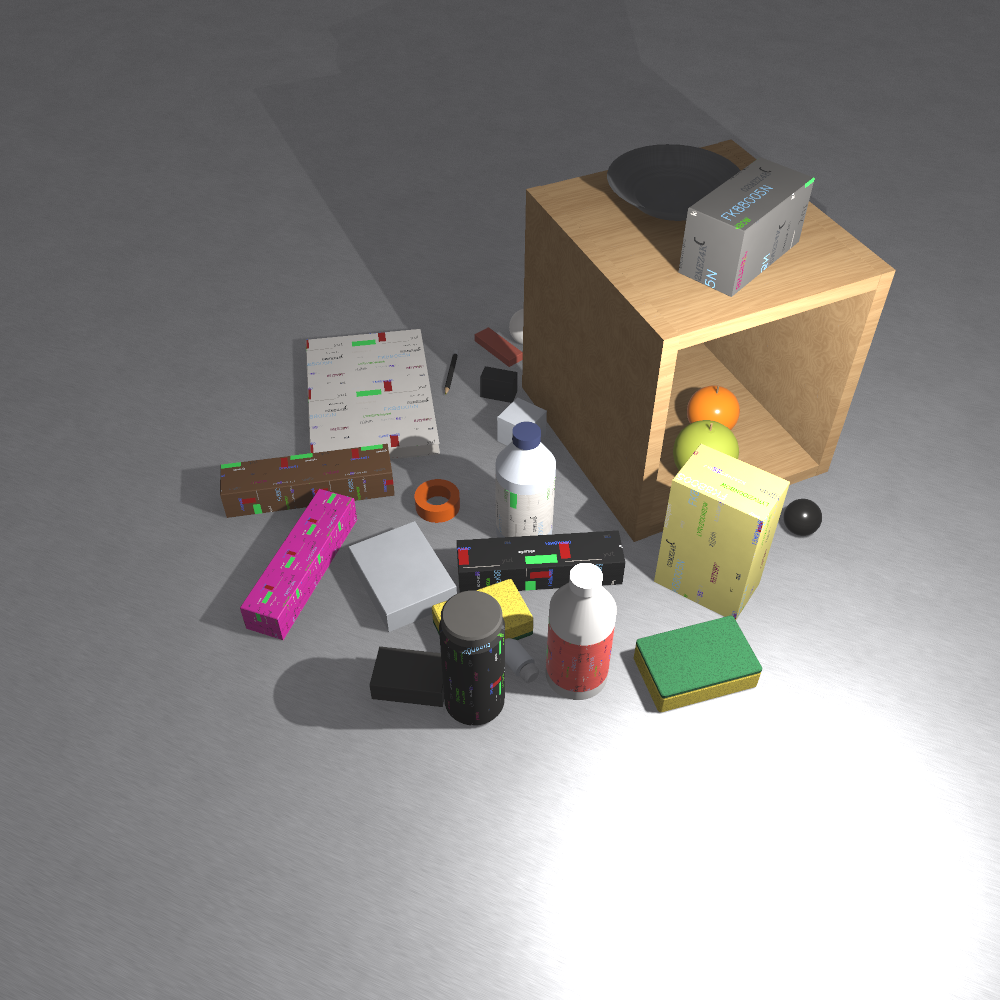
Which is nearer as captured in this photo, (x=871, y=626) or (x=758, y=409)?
(x=871, y=626)

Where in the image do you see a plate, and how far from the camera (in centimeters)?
(668, 178), 114.2 centimeters

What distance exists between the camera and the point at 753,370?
1.288 metres

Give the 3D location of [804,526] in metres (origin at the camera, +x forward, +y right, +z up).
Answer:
(1.140, 0.343, -0.030)

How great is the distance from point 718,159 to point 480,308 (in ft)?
1.448

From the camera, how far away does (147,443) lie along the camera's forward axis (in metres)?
1.273

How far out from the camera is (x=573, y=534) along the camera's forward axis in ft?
3.665

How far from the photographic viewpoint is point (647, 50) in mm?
2056

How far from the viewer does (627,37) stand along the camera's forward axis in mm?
2098

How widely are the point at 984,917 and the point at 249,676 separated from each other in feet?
2.352

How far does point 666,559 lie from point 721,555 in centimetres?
7.2

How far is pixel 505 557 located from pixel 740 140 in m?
1.082

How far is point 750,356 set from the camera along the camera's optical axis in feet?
4.214

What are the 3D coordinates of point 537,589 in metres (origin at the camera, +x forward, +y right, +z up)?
(1.113, 0.041, -0.098)

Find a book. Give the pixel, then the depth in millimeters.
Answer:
[371, 394], 1307 millimeters

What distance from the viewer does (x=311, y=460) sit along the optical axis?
1.195m

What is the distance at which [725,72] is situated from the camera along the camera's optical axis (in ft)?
6.520

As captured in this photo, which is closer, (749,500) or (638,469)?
(749,500)

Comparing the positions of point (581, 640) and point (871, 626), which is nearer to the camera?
point (581, 640)
